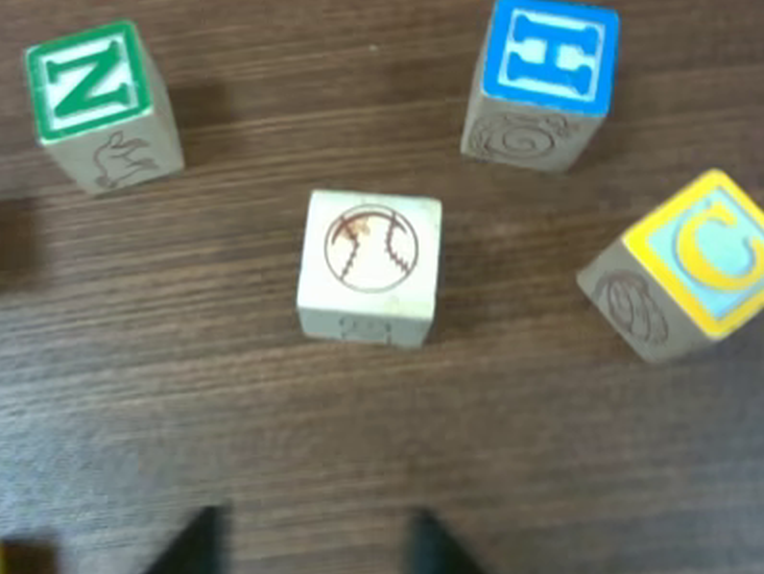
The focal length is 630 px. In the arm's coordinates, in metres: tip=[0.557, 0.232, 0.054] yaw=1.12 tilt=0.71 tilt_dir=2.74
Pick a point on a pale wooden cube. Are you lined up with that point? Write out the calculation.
Pale wooden cube: pixel (367, 287)
Going straight down, the gripper lands at: (326, 518)
Error right in the picture: about 0.010 m
Error up in the picture: about 0.051 m
Picture right, in the arm's axes = (cos(yaw), sin(yaw)) = (cos(1.12), sin(1.12)) = (0.436, 0.900)
Picture up, in the arm's axes = (-sin(yaw), cos(yaw)) = (-0.900, 0.436)
Move = error right * picture right + error up * picture up = 0.010 * (0.436, 0.900) + 0.051 * (-0.900, 0.436) = (-0.042, 0.031) m
New position = tip + move = (0.557, 0.232) + (-0.042, 0.031) = (0.515, 0.263) m
Length of the move = sqrt((-0.042)^2 + 0.031^2) = 0.052 m
Lined up (within 0.02 m)? 0.052 >= 0.02, so no
